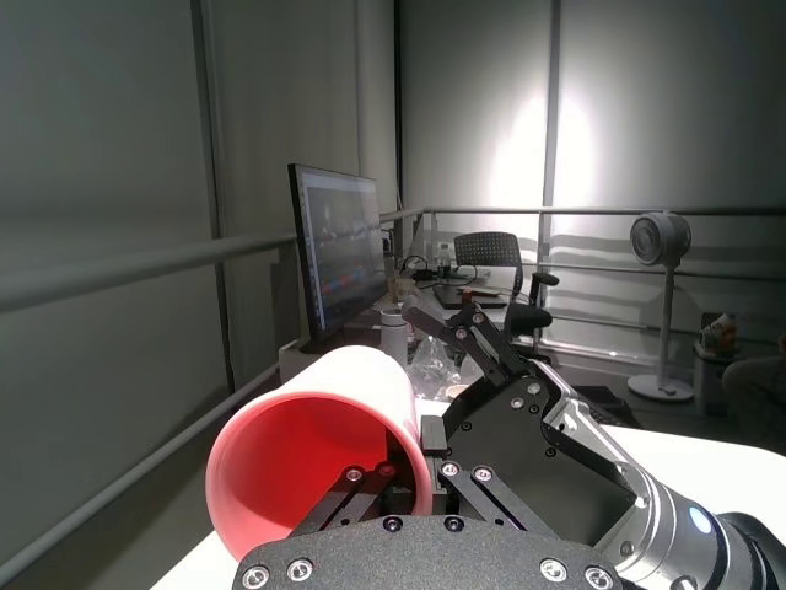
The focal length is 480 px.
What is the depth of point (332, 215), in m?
1.161
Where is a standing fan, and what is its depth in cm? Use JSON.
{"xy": [661, 240], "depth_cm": 239.5}
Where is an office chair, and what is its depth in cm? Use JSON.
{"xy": [490, 259], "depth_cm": 283.6}
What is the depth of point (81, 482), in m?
0.888
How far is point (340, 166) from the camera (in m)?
2.164
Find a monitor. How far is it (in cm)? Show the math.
Location: (338, 253)
Edge pixels: (331, 171), (349, 320)
Apparent span = sqrt((349 - 331)^2 + (320 - 171)^2) = 150 px
Physical span: about 37.2 cm
Distance from the camera = focal length * physical span / apparent span = 480 * 37.2 / 150 = 119.0 cm
